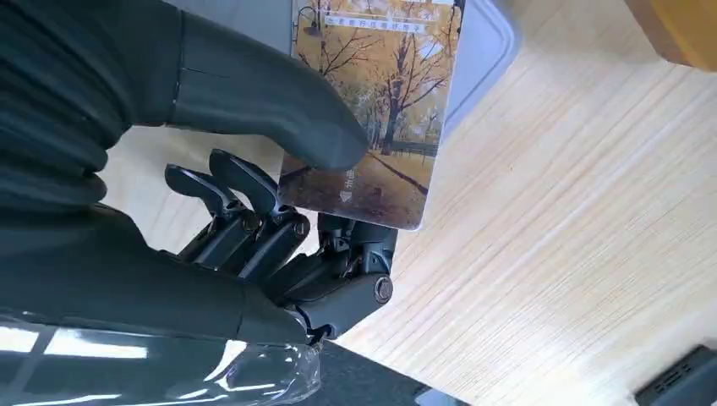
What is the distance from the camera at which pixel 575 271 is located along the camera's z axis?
0.226m

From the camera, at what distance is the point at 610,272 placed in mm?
231

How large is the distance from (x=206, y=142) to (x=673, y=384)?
1.262 ft

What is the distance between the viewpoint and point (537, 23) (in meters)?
0.153

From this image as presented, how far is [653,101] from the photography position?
0.176 meters

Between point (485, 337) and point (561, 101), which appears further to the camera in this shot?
point (485, 337)

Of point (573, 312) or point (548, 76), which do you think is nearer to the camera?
point (548, 76)

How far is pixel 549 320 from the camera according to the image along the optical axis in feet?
0.809

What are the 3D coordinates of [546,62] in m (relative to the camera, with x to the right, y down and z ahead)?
(0.083, -0.064, 0.161)

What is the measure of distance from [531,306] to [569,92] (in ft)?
0.451

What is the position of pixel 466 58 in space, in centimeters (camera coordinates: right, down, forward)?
(4.5, -6.1, 15.2)

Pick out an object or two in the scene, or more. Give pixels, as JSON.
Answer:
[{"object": "card", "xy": [380, 101]}]

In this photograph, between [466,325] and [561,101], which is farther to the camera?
[466,325]

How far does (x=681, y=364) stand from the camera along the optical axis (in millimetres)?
289

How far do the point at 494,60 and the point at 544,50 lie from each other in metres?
0.026

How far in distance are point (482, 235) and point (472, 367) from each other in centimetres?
11.5

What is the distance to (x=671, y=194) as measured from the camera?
20.5 cm

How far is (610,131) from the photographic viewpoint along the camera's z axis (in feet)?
0.593
